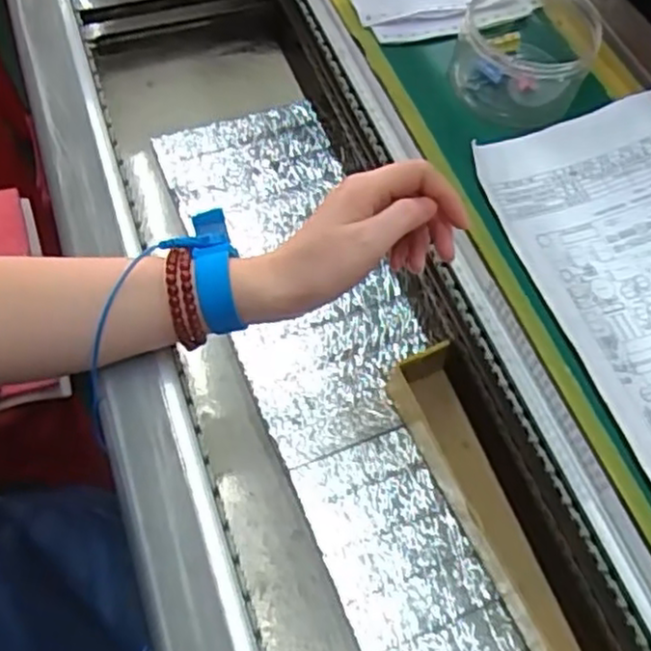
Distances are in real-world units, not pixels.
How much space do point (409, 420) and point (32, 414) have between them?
41.7 cm

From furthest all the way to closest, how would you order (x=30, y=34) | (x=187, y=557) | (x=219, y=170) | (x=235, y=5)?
(x=235, y=5)
(x=219, y=170)
(x=30, y=34)
(x=187, y=557)

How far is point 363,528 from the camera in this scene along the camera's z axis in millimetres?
485

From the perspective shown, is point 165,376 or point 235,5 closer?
point 165,376

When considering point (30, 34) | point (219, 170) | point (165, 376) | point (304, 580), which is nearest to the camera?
point (165, 376)

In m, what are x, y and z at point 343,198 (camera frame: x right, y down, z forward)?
(0.010, -0.070, 0.385)

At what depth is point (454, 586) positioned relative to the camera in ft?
1.55

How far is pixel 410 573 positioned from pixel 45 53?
45.6 cm

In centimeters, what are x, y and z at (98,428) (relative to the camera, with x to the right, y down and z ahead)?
(-12.9, 5.8, 40.1)

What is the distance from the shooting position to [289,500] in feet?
1.63

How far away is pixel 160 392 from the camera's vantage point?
405 millimetres

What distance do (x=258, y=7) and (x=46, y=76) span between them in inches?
11.66

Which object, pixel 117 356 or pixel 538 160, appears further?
pixel 538 160

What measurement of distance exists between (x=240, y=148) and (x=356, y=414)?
271 mm

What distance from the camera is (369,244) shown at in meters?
0.37

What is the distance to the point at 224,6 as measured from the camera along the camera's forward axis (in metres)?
0.72

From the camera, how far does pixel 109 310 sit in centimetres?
38.5

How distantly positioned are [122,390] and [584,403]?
10.40 inches

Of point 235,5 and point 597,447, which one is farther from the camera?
point 235,5

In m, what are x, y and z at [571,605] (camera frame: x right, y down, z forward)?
(0.157, 0.179, 0.470)

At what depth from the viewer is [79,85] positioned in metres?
0.51

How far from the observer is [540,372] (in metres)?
0.42

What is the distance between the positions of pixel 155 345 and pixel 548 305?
24.2cm
